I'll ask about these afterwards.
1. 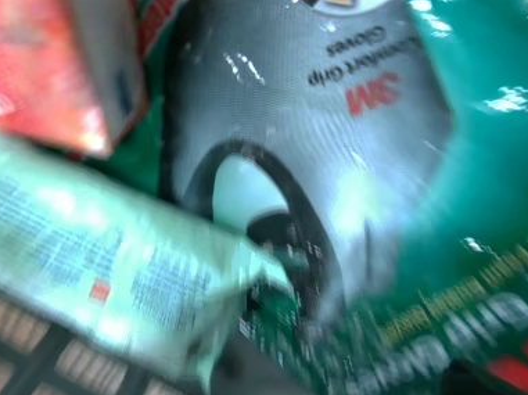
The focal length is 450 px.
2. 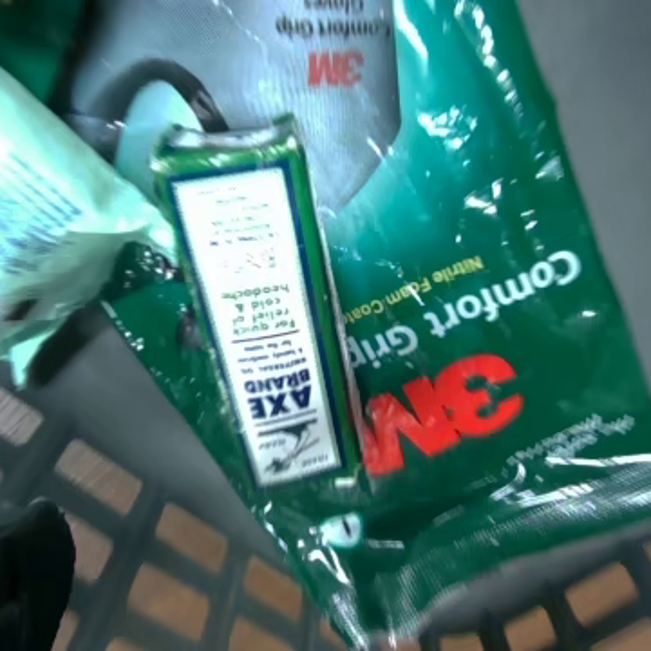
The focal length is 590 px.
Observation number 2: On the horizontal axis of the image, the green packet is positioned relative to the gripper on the right.
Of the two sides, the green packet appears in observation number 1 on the left.
